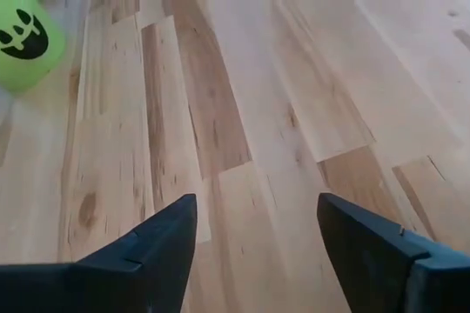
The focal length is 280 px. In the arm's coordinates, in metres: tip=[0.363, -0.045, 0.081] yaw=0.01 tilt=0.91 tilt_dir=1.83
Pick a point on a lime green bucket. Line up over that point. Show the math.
Lime green bucket: at (7, 35)
Where the gripper would land: (294, 249)
Gap right in the picture ≈ -0.282 m
Gap up in the picture ≈ 0.232 m
Picture right, in the arm's axes = (cos(yaw), sin(yaw)) = (cos(0.01), sin(0.01)) = (1.000, 0.010)
Picture up, in the arm's axes = (-sin(yaw), cos(yaw)) = (-0.010, 1.000)
Move = gap right × picture right + gap up × picture up = -0.282 × (1.000, 0.010) + 0.232 × (-0.010, 1.000) = (-0.284, 0.229) m
Target = tip + move = (0.363, -0.045) + (-0.284, 0.229) = (0.079, 0.184) m
Length of the move = √((-0.284)² + 0.229²) = 0.365 m
Lined up to begin with (within 0.02 m)? 0.365 ≥ 0.02, so no
